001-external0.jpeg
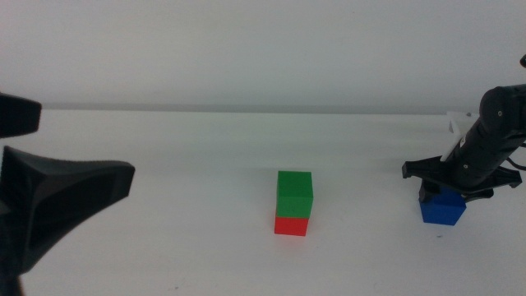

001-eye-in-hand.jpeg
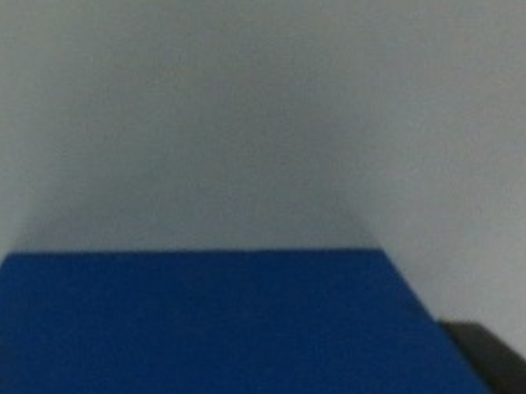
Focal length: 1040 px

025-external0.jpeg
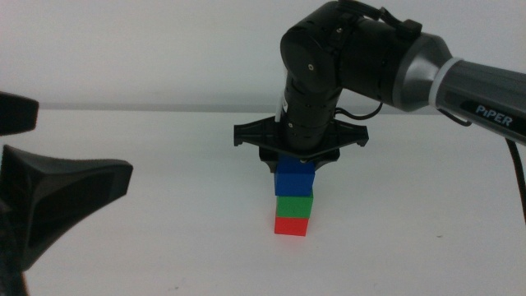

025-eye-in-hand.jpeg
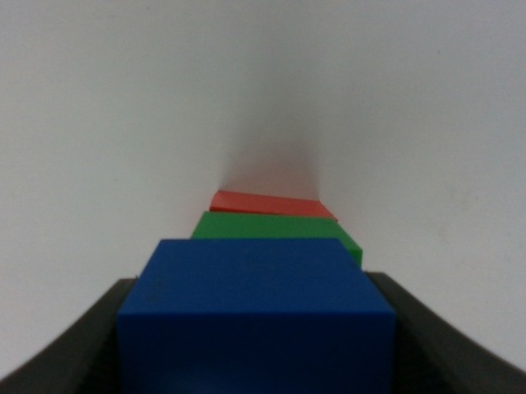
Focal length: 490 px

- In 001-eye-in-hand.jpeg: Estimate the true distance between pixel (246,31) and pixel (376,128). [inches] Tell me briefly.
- Around 0.8 inches.
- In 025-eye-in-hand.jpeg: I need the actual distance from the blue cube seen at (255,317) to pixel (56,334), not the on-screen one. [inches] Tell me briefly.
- 6.5 inches or so.
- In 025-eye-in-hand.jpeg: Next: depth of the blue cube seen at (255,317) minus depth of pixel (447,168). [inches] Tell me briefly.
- About -5.5 inches.
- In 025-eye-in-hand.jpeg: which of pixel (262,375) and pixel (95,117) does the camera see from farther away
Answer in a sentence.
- It's pixel (95,117).
